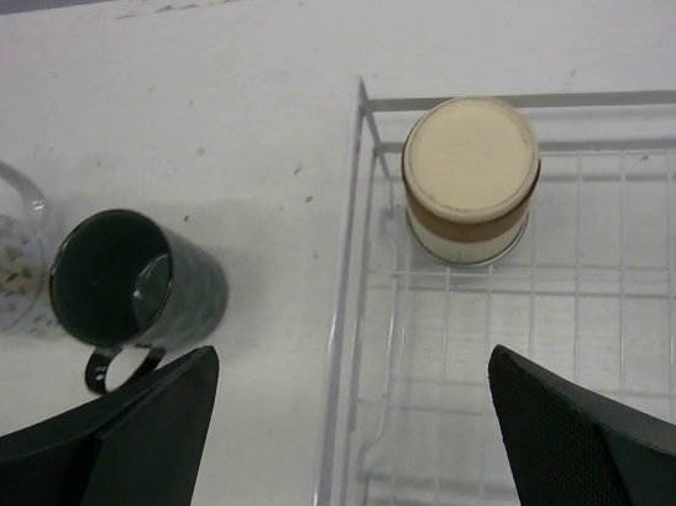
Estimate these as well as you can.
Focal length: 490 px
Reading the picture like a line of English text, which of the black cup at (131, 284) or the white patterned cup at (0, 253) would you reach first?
The white patterned cup.
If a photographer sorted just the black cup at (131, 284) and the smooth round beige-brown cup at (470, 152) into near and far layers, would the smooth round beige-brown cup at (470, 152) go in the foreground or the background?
The foreground.
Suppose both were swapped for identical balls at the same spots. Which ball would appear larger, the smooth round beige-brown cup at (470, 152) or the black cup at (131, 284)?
The smooth round beige-brown cup.
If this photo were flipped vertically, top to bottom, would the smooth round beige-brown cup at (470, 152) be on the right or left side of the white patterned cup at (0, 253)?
Right.
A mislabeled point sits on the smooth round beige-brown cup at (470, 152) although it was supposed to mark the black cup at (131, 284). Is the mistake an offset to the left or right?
Right.
